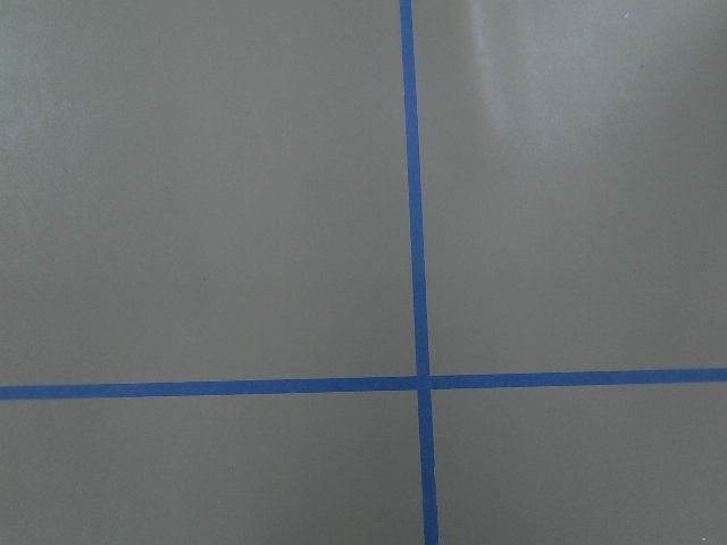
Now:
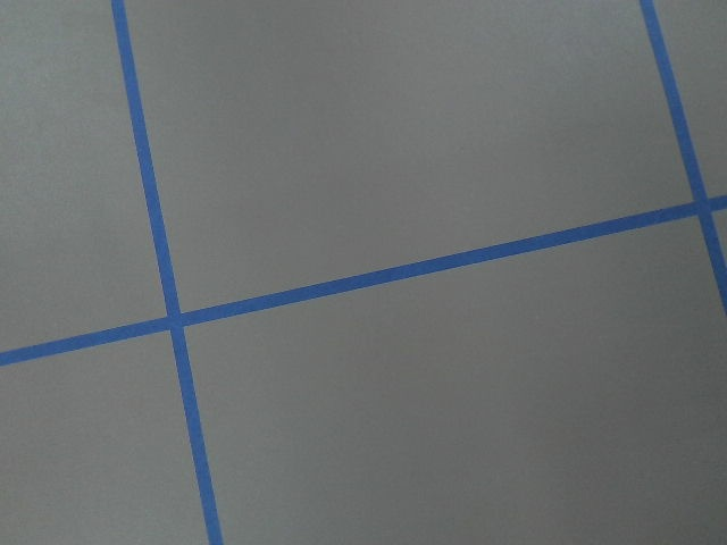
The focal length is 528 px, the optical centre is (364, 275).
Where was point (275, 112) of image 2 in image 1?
[42, 210]
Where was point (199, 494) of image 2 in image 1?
out of view
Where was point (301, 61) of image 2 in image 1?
[80, 167]
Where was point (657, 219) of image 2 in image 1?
[378, 385]
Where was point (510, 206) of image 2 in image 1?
[240, 344]
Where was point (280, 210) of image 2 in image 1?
[18, 304]
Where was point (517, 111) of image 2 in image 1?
[269, 254]
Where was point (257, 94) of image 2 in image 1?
[30, 189]
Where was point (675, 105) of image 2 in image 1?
[420, 277]
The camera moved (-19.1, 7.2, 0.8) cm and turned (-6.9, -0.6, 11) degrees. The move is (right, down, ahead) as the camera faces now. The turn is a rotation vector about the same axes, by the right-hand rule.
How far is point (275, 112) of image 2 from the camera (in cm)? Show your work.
Match in image 1: (42, 210)
Lens distortion: small
With the camera's turn undone = (42, 210) rotated by (6.9, 0.6, -11) degrees = (32, 209)
Shift in x = 32 - 275 = -243 px
Pixels from centre = 32 - 364 = -332 px
Depth = (focal length * move right - pixels from centre * move ahead) / shift = (528 * (-19.1) - (-332) * 0.8) / (-243) = (-10084.8 - (-265.6)) / (-243) = -9819.2 / (-243) = 40.4 cm
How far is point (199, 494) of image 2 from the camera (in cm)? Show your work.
Match in image 1: out of view, so can't triangulate
Depth: about 38.5 cm
